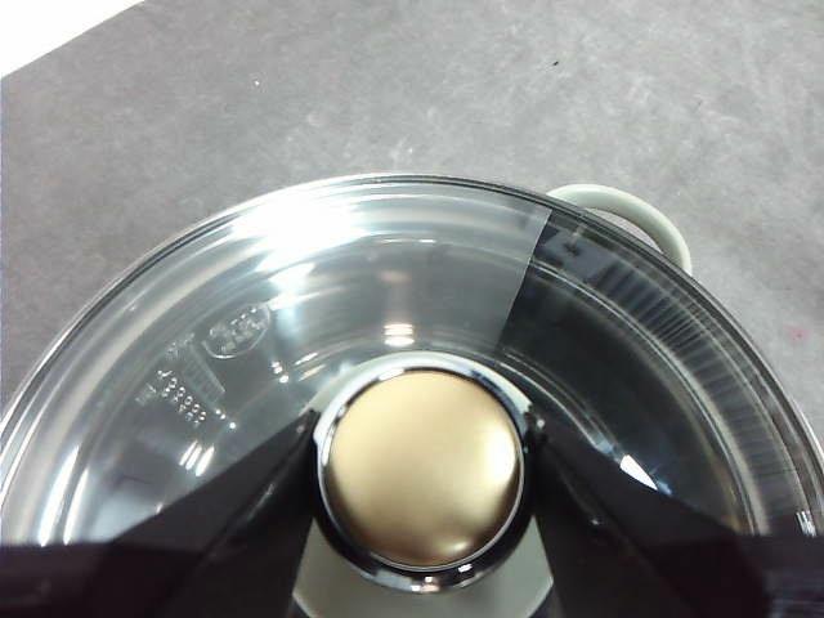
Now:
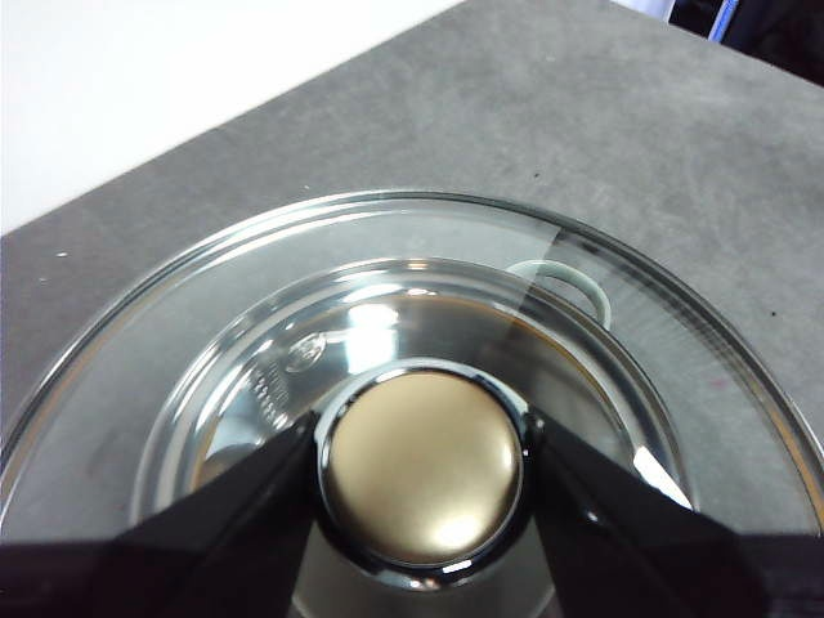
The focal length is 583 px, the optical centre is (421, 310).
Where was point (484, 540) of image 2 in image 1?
moved
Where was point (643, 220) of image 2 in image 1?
[693, 123]
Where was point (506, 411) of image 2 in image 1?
moved
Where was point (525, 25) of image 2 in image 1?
out of view
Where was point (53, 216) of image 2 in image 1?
out of view
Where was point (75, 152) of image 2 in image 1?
out of view
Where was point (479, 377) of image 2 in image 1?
moved
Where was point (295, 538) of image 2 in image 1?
on the gripper
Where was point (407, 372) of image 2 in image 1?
moved
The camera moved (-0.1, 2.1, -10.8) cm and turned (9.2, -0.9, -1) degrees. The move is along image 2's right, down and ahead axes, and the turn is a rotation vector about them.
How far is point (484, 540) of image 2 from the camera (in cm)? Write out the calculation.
In image 1: it moved, so can't triangulate
Depth by eye ≈ 10.4 cm
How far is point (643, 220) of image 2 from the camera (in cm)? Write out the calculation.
In image 1: (693, 123)
Lens distortion: small
With the camera's turn undone = (693, 123) rotated by (-9.2, 0.9, 1) degrees = (696, 226)
Disparity in x = 696 − 643 = 53 px
Pixels from centre = 696 − 421 = 275 px
Depth = (focal length × move right − pixels from centre × move ahead) ÷ disparity = (583 × (-0.1) − 275 × (-10.8)) ÷ 53 = (-58.3 − (-2970)) ÷ 53 = 2911.7 ÷ 53 = 54.9 cm
